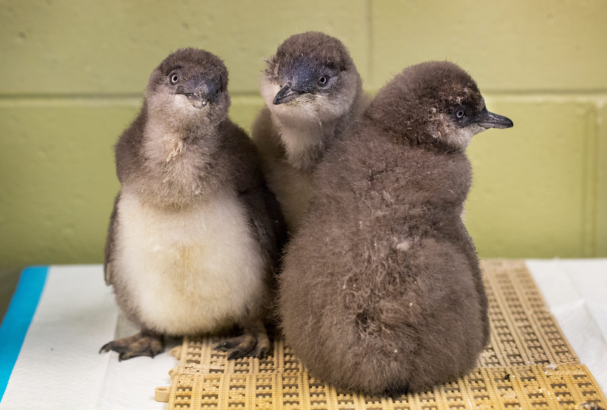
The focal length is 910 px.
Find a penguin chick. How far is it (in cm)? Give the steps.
Position in the image: (393, 243)
Edge pixels: (361, 391), (429, 64)
Apparent size = √((429 − 361)² + (391 − 64)²) = 334 px
Real size ≈ 22.0 cm
Depth = focal length × real size ÷ apparent size = 910 × 22.0 ÷ 334 = 59.9 cm
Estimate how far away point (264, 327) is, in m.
0.731
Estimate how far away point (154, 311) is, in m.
0.702
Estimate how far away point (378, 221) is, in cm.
58.6
